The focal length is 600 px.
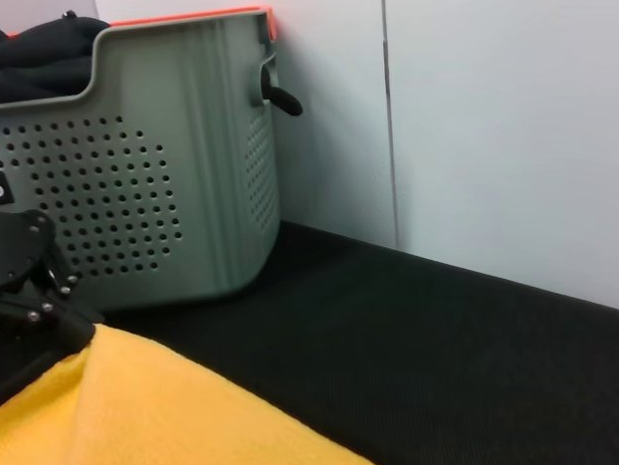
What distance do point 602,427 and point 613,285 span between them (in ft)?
0.434

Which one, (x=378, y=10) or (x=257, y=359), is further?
(x=378, y=10)

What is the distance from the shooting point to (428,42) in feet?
1.371

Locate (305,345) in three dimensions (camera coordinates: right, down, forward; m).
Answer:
(-0.003, 0.069, 0.372)

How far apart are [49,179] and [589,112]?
1.097 ft

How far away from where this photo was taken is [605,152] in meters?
0.357

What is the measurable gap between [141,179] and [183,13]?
11.48 inches

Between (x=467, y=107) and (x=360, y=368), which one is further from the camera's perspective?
(x=467, y=107)

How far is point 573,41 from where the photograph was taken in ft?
1.143

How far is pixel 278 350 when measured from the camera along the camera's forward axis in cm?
36.7

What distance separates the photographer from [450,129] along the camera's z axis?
429 millimetres

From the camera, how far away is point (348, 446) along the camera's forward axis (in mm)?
282

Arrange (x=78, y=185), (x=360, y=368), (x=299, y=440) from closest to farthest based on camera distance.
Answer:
(x=299, y=440), (x=360, y=368), (x=78, y=185)

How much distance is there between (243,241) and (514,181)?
0.191m

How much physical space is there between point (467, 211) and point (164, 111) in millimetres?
225

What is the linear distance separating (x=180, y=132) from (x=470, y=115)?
19.5 cm

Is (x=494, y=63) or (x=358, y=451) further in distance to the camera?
(x=494, y=63)

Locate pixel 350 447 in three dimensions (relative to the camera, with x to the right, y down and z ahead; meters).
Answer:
(0.019, 0.100, 0.281)

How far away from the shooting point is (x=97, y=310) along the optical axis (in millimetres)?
430

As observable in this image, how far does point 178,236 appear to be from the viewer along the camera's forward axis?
0.413 metres

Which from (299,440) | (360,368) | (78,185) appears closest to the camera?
(299,440)

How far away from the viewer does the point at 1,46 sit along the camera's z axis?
0.390 metres

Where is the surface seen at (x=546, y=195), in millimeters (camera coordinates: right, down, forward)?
(155, -24, 394)
